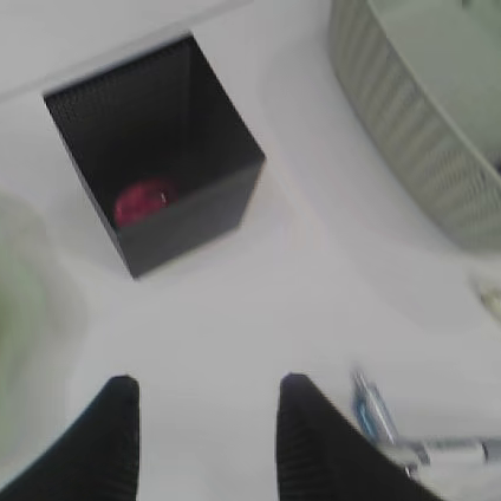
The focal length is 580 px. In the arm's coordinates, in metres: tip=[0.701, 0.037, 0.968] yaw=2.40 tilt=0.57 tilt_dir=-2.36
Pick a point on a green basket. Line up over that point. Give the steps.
Green basket: pixel (453, 83)
Where the gripper would land: (190, 395)
Gap right in the image ≈ 0.164 m
Gap up in the image ≈ 0.197 m
Image right, in the arm's axes = (cos(yaw), sin(yaw)) = (cos(2.40), sin(2.40)) = (-0.737, 0.675)
Image up, in the arm's axes = (-sin(yaw), cos(yaw)) = (-0.675, -0.737)
Move = gap right × image right + gap up × image up = 0.164 × (-0.737, 0.675) + 0.197 × (-0.675, -0.737) = (-0.254, -0.034) m
New position = tip + move = (0.701, 0.037) + (-0.254, -0.034) = (0.447, 0.003) m
Length of the move = √((-0.254)² + (-0.034)²) = 0.256 m
Lined up before the move (within 0.02 m)? 0.256 ≥ 0.02, so no
